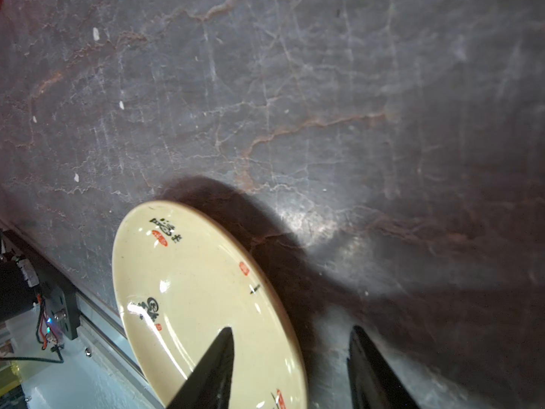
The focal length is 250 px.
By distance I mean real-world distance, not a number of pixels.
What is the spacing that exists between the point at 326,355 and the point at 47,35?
27.9 cm

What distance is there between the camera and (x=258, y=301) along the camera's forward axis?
0.127m

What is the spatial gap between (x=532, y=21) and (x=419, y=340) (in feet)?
0.316

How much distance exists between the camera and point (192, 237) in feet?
0.472

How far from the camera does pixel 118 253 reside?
175 millimetres

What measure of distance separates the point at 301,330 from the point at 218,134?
0.322ft

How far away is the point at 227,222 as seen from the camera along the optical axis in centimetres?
13.5

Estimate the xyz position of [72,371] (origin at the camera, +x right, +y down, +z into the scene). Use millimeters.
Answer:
(-269, 212, 366)

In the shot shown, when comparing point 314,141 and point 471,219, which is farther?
point 314,141

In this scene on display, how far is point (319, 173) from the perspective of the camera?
0.327 feet

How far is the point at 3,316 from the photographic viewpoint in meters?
0.290

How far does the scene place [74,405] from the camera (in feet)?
1.336

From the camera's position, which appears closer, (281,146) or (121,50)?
(281,146)

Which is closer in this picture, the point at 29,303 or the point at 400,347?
the point at 400,347

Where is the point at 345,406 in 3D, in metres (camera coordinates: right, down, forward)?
(0.035, 0.089, 0.119)

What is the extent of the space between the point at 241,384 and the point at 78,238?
208 mm

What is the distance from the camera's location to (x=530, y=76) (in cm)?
6.0

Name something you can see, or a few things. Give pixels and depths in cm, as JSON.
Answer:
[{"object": "cream-yellow plate", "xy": [185, 285], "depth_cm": 16.3}]
